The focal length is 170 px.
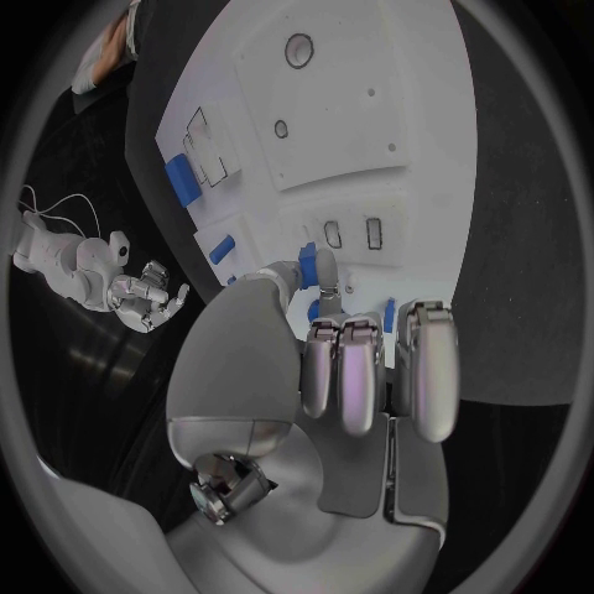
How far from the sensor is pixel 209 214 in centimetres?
21.7

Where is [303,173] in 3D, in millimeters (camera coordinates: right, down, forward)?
(3, -80, 120)

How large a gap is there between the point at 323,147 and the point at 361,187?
0.037 m

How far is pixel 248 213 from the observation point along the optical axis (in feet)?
0.602

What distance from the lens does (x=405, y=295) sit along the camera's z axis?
14.6 cm

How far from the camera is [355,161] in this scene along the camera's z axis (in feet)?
0.317

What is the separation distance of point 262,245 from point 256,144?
9.9 cm

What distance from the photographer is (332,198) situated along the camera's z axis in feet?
0.411

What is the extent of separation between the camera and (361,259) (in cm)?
14.3

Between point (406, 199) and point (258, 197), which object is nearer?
point (406, 199)

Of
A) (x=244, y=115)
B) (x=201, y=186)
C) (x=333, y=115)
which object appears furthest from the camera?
(x=201, y=186)

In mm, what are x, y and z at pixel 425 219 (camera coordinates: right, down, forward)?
(94, -48, 99)

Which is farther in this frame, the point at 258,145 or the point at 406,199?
the point at 258,145

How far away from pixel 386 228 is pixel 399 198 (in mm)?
22

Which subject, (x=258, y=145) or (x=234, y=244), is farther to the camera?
(x=234, y=244)

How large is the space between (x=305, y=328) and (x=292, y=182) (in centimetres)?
19.2

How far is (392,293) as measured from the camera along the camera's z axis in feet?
0.505

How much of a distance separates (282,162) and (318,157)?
0.108 ft

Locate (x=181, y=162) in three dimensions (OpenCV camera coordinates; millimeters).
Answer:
(-155, -142, 158)

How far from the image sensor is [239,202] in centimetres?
17.8

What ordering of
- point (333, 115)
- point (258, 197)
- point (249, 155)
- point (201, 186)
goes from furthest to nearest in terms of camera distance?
point (201, 186) → point (258, 197) → point (249, 155) → point (333, 115)

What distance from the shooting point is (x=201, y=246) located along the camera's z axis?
25.6 cm

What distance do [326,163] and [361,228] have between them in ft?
0.161
